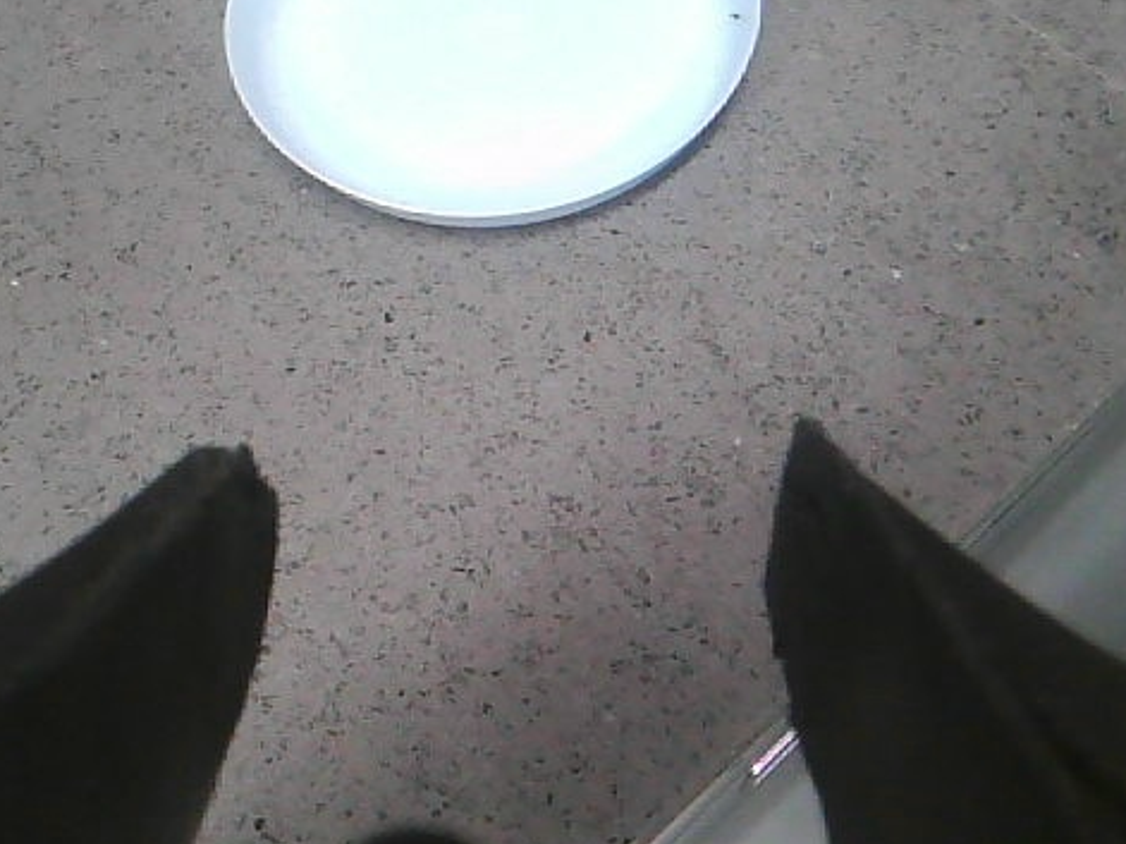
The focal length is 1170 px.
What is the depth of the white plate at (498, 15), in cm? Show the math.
Physical size ≈ 18.2 cm
Edge pixels: (225, 20), (759, 20)
Apparent size = 759 - 225 = 534 px
Distance = focal length · physical size / apparent size = 1170 · 18.2 / 534 = 39.9 cm
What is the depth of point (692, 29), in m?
0.40
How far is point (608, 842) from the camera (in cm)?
28.2
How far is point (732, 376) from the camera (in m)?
0.34
